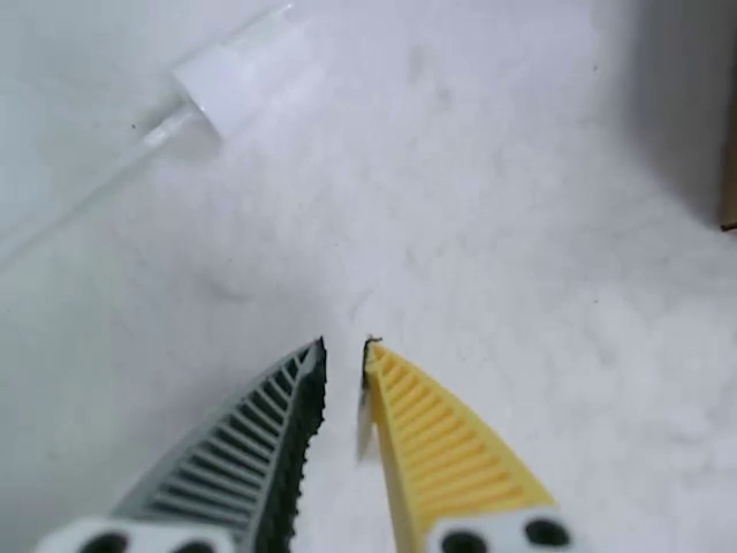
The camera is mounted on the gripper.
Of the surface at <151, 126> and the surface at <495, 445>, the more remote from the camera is the surface at <151, 126>.
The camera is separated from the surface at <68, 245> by one hundred seventy-three millimetres.
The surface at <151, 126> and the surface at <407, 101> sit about ninety millimetres from each other.
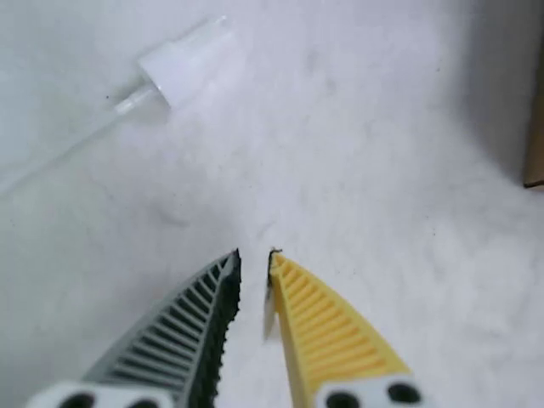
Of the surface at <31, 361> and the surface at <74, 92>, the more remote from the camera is the surface at <74, 92>.
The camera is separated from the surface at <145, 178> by one hundred seventy-six millimetres.
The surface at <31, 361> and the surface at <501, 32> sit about two hundred sixty-eight millimetres from each other.
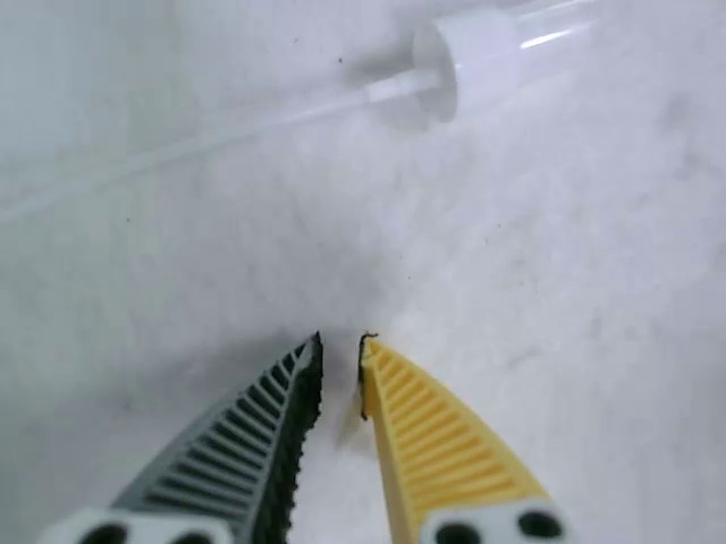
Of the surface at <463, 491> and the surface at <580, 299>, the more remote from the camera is the surface at <580, 299>.
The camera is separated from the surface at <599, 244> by one hundred fifty-one millimetres.
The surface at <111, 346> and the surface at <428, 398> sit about eighty-seven millimetres from each other.
